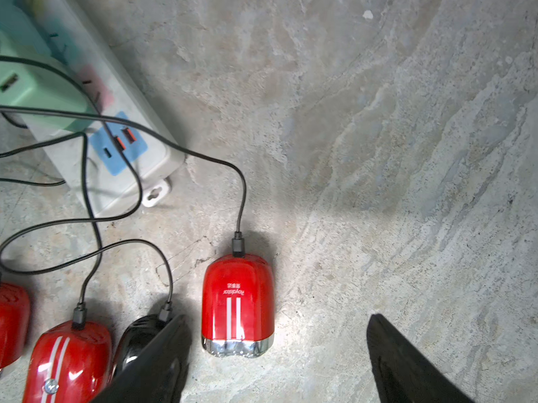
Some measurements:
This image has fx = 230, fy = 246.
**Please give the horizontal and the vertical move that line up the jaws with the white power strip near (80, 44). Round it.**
15 centimetres left / 11 centimetres up

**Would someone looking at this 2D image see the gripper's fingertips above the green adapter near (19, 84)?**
no

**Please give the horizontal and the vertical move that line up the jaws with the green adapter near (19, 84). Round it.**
15 centimetres left / 8 centimetres up

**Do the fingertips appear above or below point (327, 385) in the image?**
above

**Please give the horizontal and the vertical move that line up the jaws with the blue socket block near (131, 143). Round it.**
11 centimetres left / 5 centimetres up

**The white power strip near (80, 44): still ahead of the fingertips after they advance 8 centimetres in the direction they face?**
yes

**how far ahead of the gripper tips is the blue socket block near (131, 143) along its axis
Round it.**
around 11 centimetres

